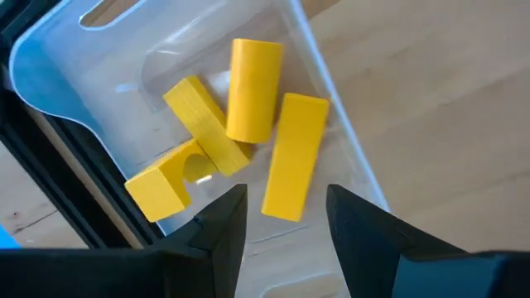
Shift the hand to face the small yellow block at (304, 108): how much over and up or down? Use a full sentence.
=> In the plane at right angles to the fingers, the tool must move to align with the small yellow block at (304, 108) by 0.5 in right and 0.9 in up.
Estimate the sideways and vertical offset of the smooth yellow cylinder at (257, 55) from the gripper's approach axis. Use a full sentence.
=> Aligning the claw with the smooth yellow cylinder at (257, 55) in the gripper frame takes 0.6 in left and 2.2 in up.
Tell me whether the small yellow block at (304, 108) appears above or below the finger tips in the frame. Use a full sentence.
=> The small yellow block at (304, 108) appears above the finger tips in the frame.
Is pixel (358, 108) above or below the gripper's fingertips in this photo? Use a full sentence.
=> In the photo, pixel (358, 108) is above the gripper's fingertips.
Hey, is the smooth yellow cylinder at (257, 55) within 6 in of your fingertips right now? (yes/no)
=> Yes.
